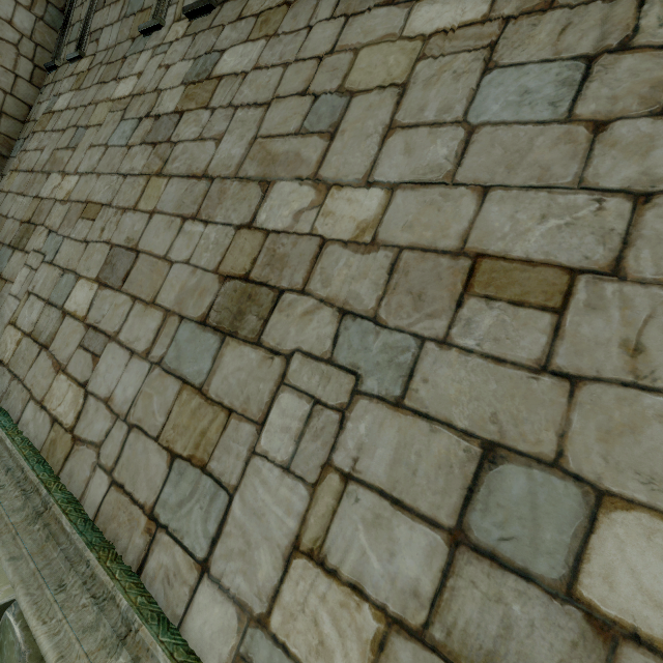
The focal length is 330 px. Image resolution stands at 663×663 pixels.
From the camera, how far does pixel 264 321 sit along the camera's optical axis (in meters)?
1.89

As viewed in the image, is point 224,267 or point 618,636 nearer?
point 618,636

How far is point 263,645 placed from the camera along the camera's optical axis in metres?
1.36

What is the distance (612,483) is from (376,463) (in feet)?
2.55

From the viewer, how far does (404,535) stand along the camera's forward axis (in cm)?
126

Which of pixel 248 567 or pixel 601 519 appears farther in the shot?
pixel 248 567

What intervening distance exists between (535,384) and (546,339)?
0.18 meters

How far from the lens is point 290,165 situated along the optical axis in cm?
220

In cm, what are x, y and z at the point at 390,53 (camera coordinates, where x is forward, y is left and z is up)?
(210, -37, 176)

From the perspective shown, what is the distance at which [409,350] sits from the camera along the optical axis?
1458mm

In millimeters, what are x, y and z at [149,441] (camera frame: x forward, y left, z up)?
(2010, 1102, -669)

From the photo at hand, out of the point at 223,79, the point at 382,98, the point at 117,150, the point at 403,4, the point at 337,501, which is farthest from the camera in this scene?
the point at 117,150

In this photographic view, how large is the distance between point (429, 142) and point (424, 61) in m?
0.62

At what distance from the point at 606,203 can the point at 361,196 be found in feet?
3.61

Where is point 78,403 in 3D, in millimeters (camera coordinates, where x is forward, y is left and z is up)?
(2443, 1867, -531)

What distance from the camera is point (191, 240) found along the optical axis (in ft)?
8.00

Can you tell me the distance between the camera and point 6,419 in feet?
9.20

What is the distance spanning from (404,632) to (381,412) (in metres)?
0.76

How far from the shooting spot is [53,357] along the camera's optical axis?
2.82 m

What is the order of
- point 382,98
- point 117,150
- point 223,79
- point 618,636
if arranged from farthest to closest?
1. point 117,150
2. point 223,79
3. point 382,98
4. point 618,636

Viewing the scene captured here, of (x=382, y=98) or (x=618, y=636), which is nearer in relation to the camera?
(x=618, y=636)

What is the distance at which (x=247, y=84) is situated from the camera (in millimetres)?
2754

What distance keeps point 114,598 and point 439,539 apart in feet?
5.32
